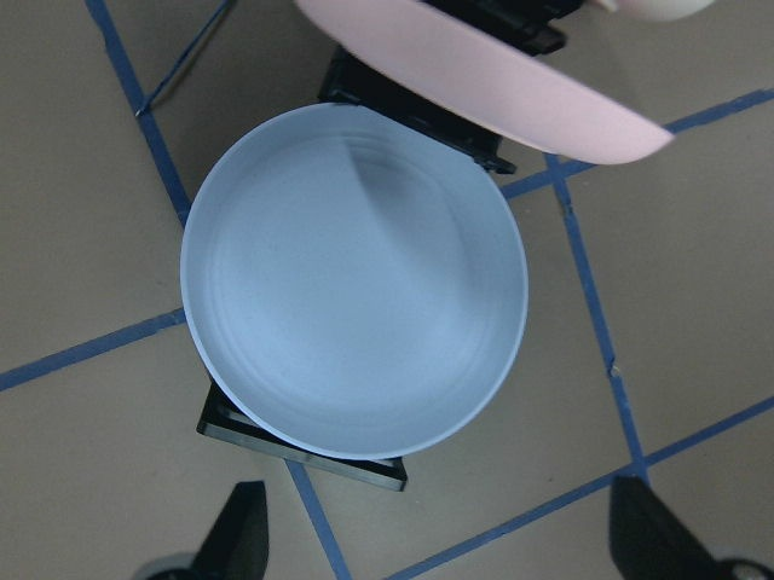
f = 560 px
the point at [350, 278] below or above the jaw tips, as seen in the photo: above
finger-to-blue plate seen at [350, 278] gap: 20.0 centimetres
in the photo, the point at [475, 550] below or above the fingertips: below
